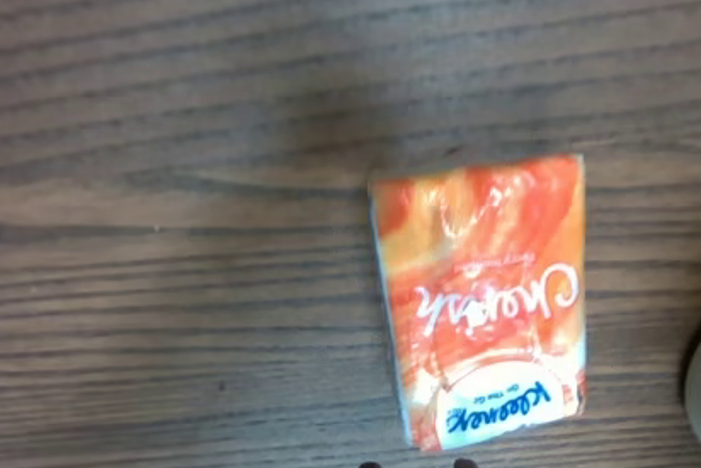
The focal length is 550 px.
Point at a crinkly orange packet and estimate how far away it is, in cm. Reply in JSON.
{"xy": [478, 225], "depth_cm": 13.2}
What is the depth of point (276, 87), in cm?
14.3
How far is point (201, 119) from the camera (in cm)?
14.4
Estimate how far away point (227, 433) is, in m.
0.172
